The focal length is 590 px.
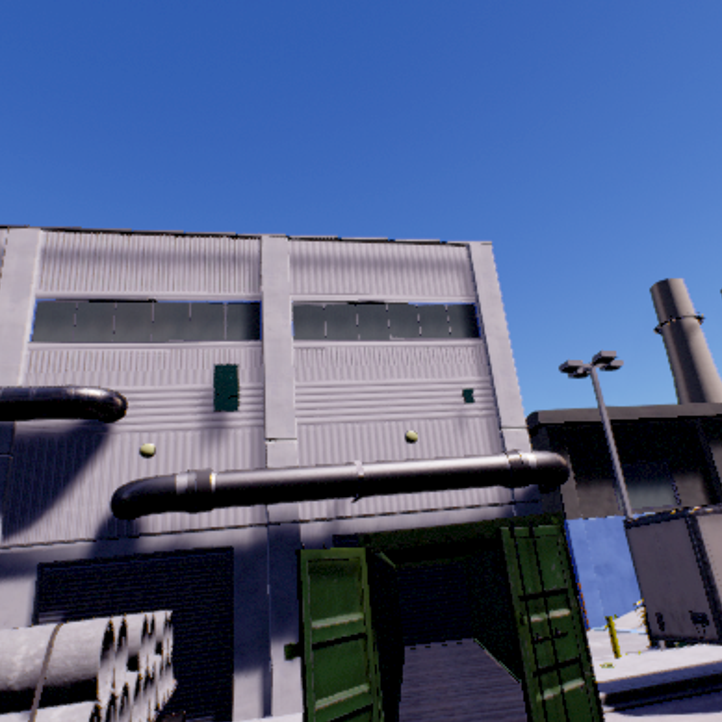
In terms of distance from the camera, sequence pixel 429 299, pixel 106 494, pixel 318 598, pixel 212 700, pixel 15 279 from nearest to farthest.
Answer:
1. pixel 318 598
2. pixel 212 700
3. pixel 106 494
4. pixel 15 279
5. pixel 429 299

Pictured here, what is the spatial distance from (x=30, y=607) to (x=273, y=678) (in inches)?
262

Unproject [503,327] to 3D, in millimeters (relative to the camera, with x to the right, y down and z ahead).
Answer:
(5409, -1289, 21943)

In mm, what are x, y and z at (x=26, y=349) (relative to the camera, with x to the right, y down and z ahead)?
(-10117, -389, 18757)

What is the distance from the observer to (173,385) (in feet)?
63.1

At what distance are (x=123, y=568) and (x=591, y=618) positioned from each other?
72.6 ft

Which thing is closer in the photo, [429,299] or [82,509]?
[82,509]

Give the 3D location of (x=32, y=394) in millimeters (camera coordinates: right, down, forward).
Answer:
(-9131, 889, 17265)

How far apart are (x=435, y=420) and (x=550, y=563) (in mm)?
14868

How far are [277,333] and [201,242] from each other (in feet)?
14.5

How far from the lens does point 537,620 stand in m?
5.13

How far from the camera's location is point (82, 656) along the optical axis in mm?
6387

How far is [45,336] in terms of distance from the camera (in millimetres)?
19173

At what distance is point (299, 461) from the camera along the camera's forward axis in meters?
19.1

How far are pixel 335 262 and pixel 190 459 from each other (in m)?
8.54

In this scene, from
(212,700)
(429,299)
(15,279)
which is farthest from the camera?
(429,299)

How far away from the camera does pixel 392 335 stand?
21382 mm

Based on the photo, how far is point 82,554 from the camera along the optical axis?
17115 millimetres

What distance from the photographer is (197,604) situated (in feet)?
57.1

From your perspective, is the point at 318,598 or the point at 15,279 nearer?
the point at 318,598

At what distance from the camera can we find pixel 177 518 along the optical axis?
58.6 feet

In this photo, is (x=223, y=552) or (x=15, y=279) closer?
(x=223, y=552)

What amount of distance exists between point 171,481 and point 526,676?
13616 mm
